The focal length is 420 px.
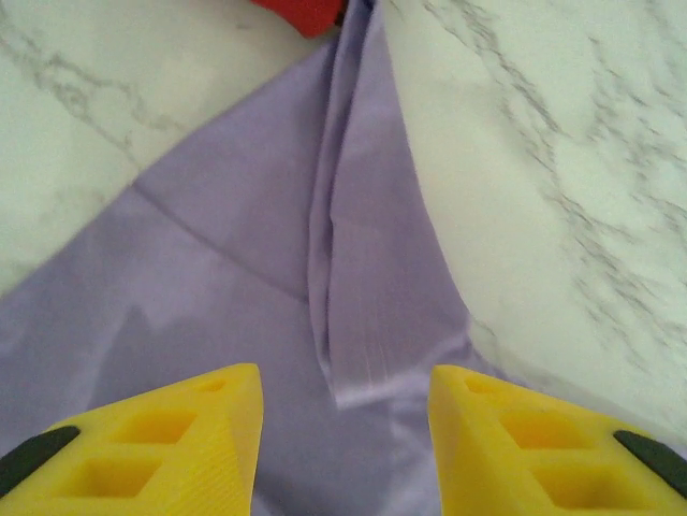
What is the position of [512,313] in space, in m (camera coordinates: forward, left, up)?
(0.210, -0.086, -0.029)

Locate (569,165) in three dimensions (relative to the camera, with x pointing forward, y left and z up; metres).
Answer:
(0.217, -0.118, 0.047)

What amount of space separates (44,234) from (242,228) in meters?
0.074

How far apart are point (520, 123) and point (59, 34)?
8.01 inches

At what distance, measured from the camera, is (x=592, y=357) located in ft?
0.732

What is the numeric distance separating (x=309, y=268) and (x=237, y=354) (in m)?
0.047

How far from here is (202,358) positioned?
173 millimetres

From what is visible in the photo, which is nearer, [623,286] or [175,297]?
[175,297]

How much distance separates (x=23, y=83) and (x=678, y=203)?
0.322m

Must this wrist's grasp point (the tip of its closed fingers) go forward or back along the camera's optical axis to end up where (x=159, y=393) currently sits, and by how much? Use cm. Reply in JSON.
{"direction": "back", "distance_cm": 1.9}

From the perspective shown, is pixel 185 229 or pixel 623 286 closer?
pixel 185 229

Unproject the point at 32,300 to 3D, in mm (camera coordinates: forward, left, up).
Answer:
(157, 117, -17)

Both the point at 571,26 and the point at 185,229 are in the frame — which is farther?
the point at 571,26

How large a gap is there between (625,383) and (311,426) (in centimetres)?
17.5

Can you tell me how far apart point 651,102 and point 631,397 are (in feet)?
0.535

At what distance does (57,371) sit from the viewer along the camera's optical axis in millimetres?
160

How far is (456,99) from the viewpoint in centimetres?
20.0

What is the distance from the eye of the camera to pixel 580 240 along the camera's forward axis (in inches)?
8.64

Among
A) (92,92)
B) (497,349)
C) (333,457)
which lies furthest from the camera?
(497,349)

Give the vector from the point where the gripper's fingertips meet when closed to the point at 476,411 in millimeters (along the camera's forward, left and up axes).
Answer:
(-25, -22, 4)

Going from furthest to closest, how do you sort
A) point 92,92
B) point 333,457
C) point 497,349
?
point 497,349 → point 333,457 → point 92,92

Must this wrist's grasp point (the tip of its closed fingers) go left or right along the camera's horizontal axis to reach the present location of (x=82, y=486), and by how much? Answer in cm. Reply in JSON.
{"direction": "left", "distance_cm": 3.6}

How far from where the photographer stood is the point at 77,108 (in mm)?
160

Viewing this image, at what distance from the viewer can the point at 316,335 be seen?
18.6cm

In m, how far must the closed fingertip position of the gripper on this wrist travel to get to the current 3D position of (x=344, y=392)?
0.098

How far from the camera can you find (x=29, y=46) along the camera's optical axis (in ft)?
0.510

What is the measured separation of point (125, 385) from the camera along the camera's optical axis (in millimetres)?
166
